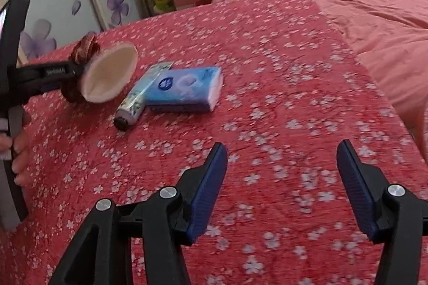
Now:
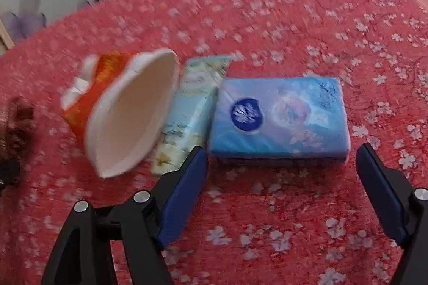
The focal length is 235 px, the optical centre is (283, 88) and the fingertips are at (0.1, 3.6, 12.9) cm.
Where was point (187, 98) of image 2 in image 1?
[143, 81]
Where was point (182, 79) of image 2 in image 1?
[145, 74]
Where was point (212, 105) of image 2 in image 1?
[153, 82]
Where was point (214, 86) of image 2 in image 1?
[158, 75]
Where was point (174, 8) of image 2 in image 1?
[152, 36]
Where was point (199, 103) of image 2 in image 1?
[147, 83]
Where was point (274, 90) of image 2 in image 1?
[183, 73]
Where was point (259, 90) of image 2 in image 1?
[177, 74]
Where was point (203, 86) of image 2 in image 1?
[153, 75]
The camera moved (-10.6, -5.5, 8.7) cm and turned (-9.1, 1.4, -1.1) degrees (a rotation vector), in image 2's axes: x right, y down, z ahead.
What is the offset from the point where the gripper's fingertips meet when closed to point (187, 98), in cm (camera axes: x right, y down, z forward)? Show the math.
In image 1: (143, 81)
Lens distortion: noticeable, but triangulation still works here
Corrected for the turn = (143, 81) rotated by (9.1, -1.4, 1.1) degrees = (133, 40)
Shift in y = 40 - 98 = -58 px
Pixels from centre = 40 - 88 = -48 px
Depth = (focal length * move down - pixels from centre * move ahead) / shift = (235 * (-5.5) - (-48) * 8.7) / (-58) = (-1292.5 - (-417.6)) / (-58) = -874.9 / (-58) = 15.1 cm
Right of the camera ≈ -6.6 cm
Down from the camera ≈ 0.7 cm
From the fingertips = (right, down, depth) - fingertips = (-6.6, 0.7, 15.1) - (0.1, 3.6, 12.9) = (-6.7, -2.9, 2.2) cm
Would the fingertips close on that exact spot? no
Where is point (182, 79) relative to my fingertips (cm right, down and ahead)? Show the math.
In image 1: (145, 74)
Lens distortion: too large to triangulate
Estimated depth ≈ 16.2 cm
Right of the camera ≈ -7.5 cm
Down from the camera ≈ -0.7 cm
From the fingertips = (right, down, depth) - fingertips = (-7.5, -0.7, 16.2) - (0.1, 3.6, 12.9) = (-7.6, -4.3, 3.3) cm
Would the fingertips close on that exact spot? no
